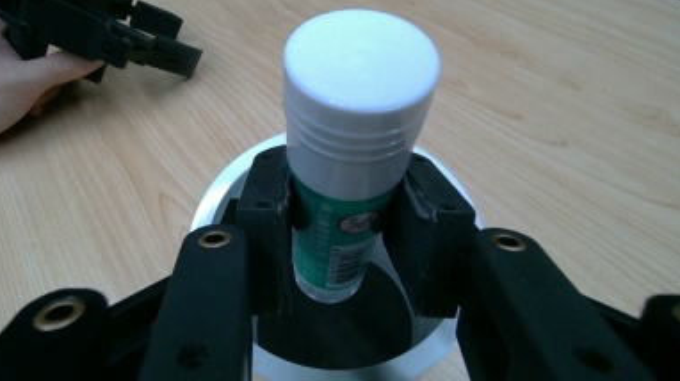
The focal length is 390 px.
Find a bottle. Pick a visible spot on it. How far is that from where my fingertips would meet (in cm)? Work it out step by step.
Where the fingertips would meet: at (337, 189), depth ≈ 11.2 cm
Bottle: at (362, 56), depth ≈ 6.8 cm
Forward = object depth − fingertip depth = 6.8 − 11.2 = -4.4 cm
Right of the fingertips ≈ 0.1 cm
Down from the fingertips ≈ -2.6 cm
Total distance = √(forward² + right² + down²) = √((-4.4)² + 0.1² + (-2.6)²) = 5.1 cm
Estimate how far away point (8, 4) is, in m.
0.235
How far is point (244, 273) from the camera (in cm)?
6.2
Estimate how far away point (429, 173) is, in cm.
8.9
